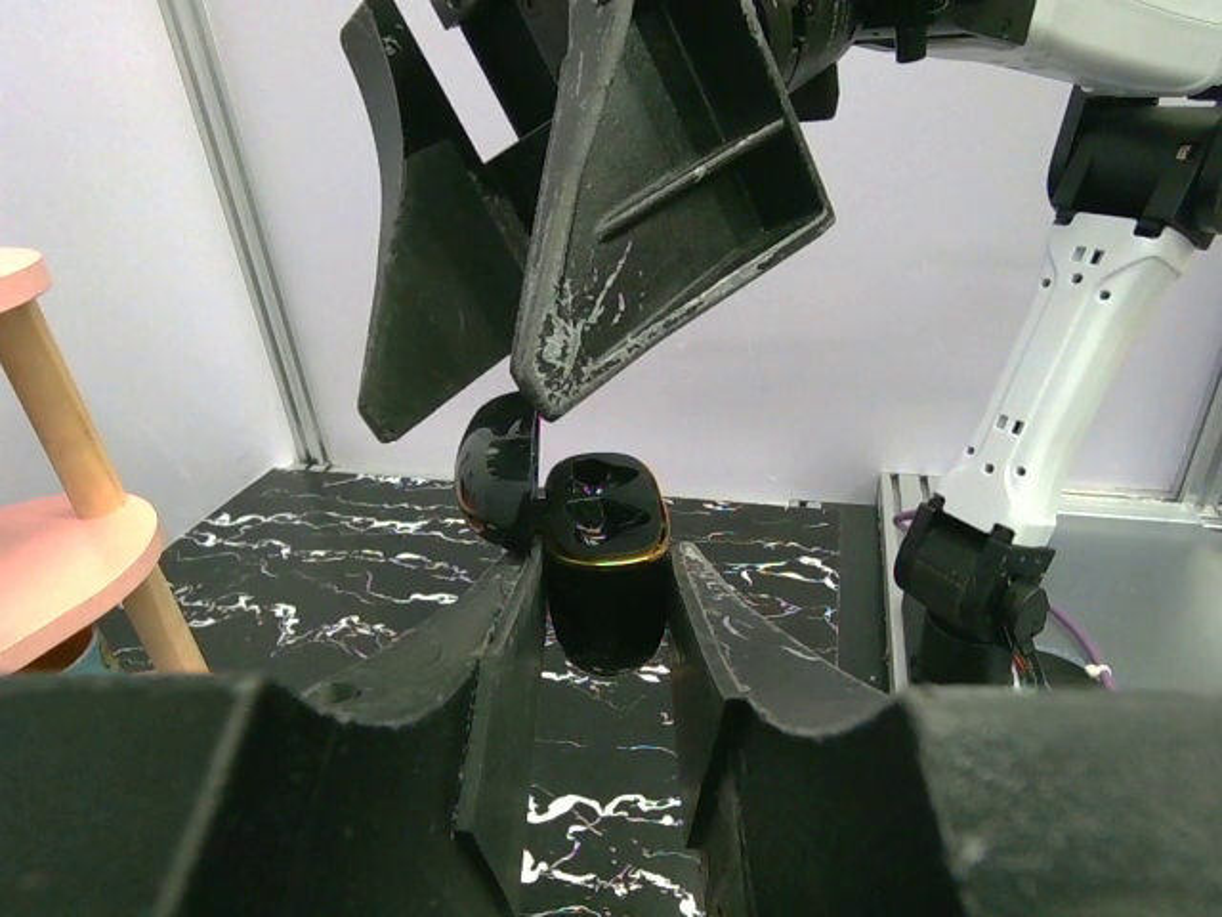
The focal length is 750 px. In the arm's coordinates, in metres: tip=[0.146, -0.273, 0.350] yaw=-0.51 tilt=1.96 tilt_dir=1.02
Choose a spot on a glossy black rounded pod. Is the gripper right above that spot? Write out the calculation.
Glossy black rounded pod: at (604, 524)
Where the gripper would land: (604, 562)
Gap right in the image ≈ 0.002 m
Gap up in the image ≈ -0.016 m, ignoring height (the point only appears above the landing spot because of the viewpoint)
Image right, in the arm's axes = (cos(yaw), sin(yaw)) = (cos(-0.51), sin(-0.51)) = (0.873, -0.488)
Image up, in the arm's axes = (-sin(yaw), cos(yaw)) = (0.488, 0.873)
Move = gap right × image right + gap up × image up = 0.002 × (0.873, -0.488) + (-0.016) × (0.488, 0.873) = (-0.006, -0.015) m
New position = tip + move = (0.146, -0.273) + (-0.006, -0.015) = (0.140, -0.288) m
Length of the move = √((-0.006)² + (-0.015)²) = 0.016 m
Lined up (within 0.02 m)? 0.016 < 0.02, so yes
